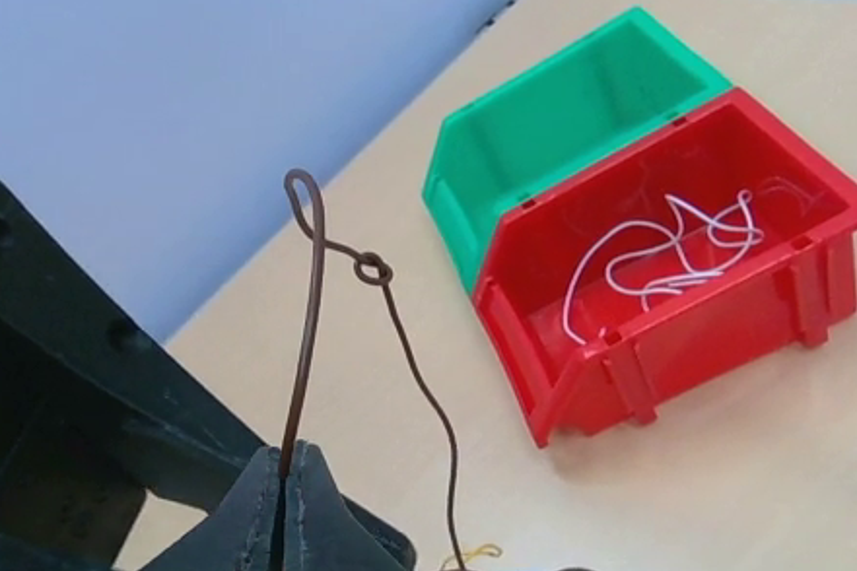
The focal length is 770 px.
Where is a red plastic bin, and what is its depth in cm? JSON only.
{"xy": [789, 288], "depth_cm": 34.7}
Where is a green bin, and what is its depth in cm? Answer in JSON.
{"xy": [617, 84], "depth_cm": 51.0}
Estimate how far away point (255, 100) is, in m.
0.686
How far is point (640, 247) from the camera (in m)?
0.456
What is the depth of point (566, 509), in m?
0.402
